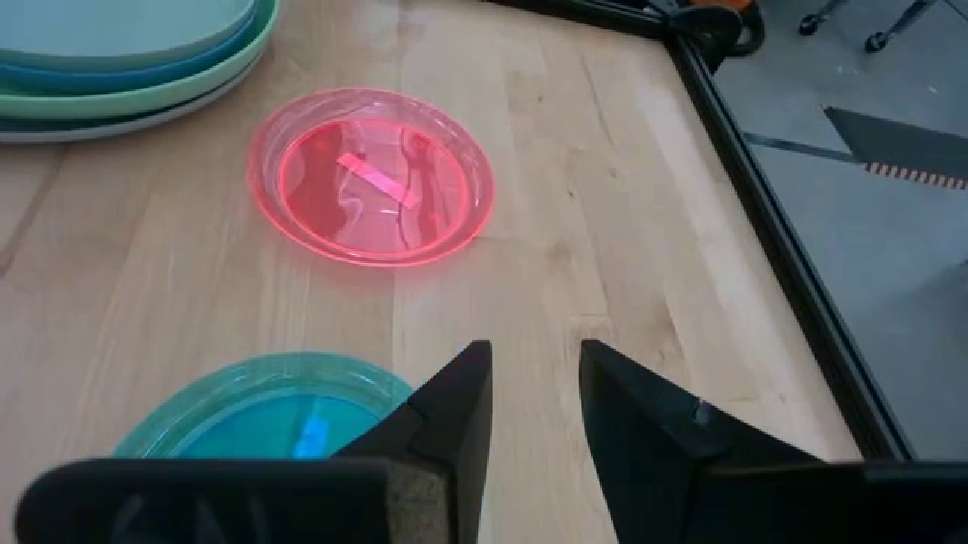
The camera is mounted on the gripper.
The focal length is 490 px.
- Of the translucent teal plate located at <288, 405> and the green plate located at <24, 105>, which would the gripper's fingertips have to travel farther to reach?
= green plate
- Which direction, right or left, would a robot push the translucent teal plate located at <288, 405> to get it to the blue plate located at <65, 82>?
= left
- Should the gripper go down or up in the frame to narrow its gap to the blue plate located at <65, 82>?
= up
